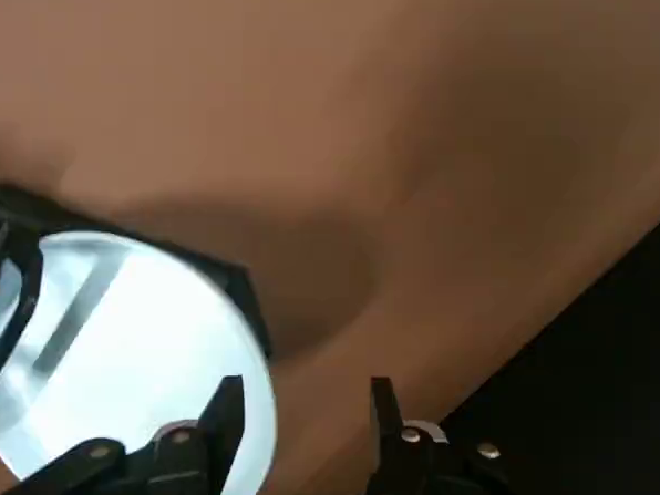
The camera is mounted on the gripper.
Which is further into the scene, the surface at (597, 253) or the surface at (111, 174)?

surface at (597, 253)

how far away is the surface at (266, 17) from the camera in this shot
(Unit: centimeters) Digits only.

21.9

Taking the surface at (347, 133) as the closer one, how much farther is the surface at (629, 100)? (Unit: centimeters) Digits only.

8.1

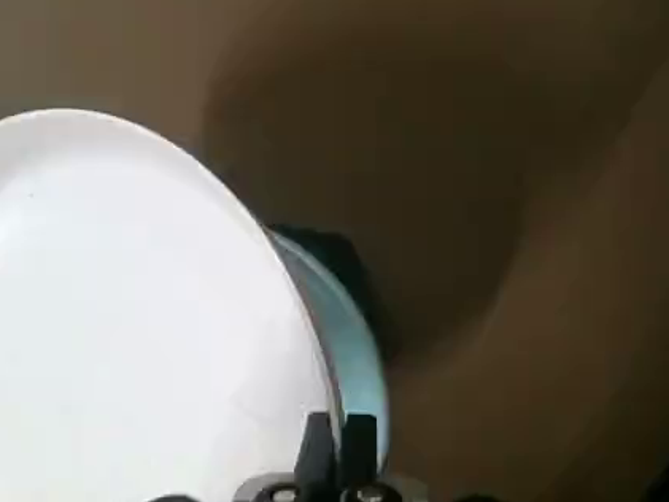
Which is further into the scene, the surface at (61, 188) or the surface at (320, 223)?

surface at (320, 223)

how far away is the surface at (544, 248) from the camera in this shot
(Unit: centimeters) Digits only.

43.1

Taking the surface at (302, 472) as the closer one, how much farther is the surface at (382, 424)? (Unit: centimeters) Digits only.

17.7

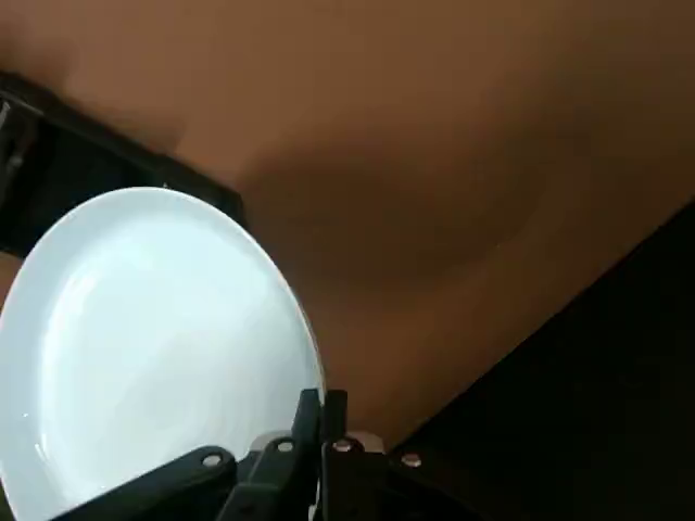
Which is further into the scene, the surface at (571, 426) or the surface at (413, 386)?

surface at (413, 386)

how far away is the surface at (85, 419) from the camera in this shot
(Unit: centimeters) Digits only.

19.8

Taking the surface at (42, 282) as the closer one, how much farther is the surface at (545, 471)? (Unit: centimeters) Digits only.

26.5

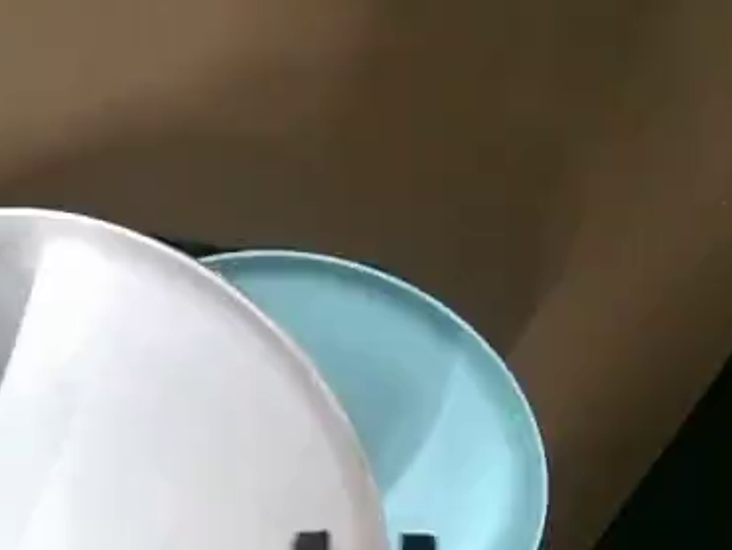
Which is further into the scene, the surface at (62, 487) or the surface at (417, 312)?

surface at (417, 312)

how far away is the surface at (231, 357) from the camera in this shot
(Unit: centimeters) Digits only.

17.6

Taking the surface at (79, 547) as the closer one, how much farther is the surface at (502, 422)? (Unit: centimeters) Digits only.

6.3

